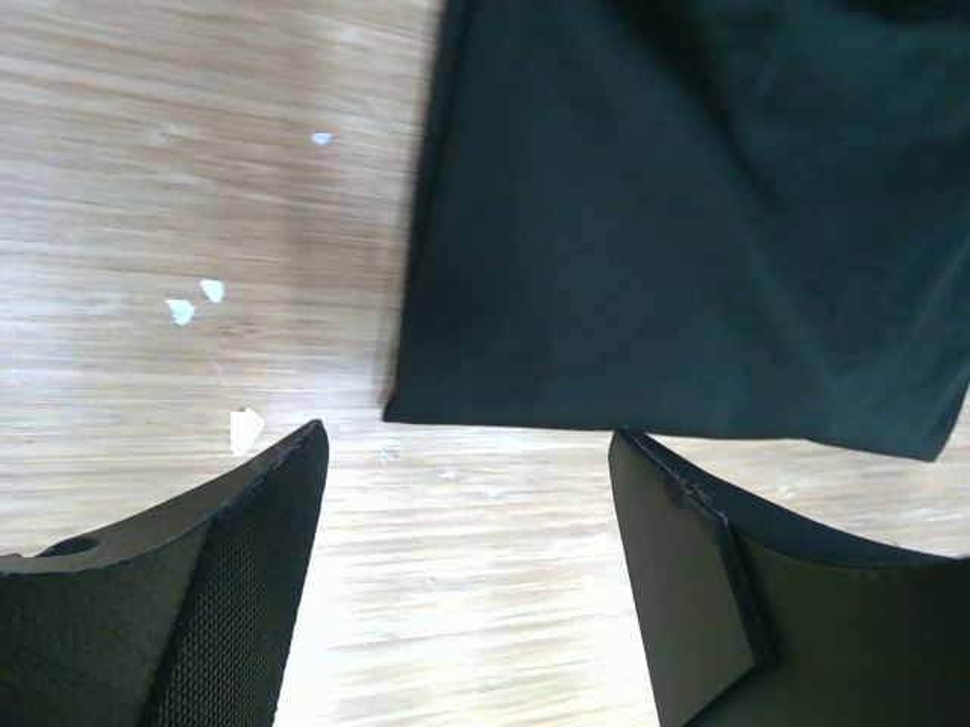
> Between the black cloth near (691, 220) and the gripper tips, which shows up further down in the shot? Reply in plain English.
The gripper tips are further down in the shot.
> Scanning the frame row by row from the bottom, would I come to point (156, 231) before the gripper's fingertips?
No.
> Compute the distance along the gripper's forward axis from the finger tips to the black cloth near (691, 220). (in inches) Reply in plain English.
That'd be 3.0 inches.
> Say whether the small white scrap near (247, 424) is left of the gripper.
Yes.
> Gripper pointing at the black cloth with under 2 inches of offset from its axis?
No.
